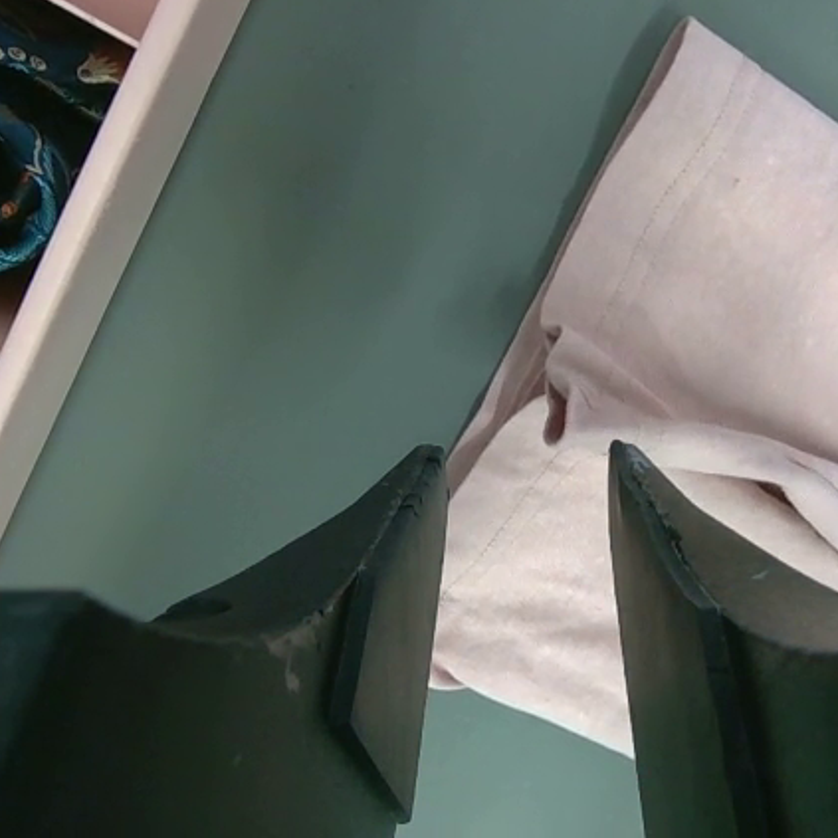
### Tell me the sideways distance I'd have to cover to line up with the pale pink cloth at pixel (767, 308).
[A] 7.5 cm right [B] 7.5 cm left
[A] 7.5 cm right

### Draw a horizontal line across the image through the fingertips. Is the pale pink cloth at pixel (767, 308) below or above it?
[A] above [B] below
[A] above

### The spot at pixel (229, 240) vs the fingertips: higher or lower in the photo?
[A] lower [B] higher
[B] higher

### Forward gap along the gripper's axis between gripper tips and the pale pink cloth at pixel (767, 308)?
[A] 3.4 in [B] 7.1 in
[A] 3.4 in

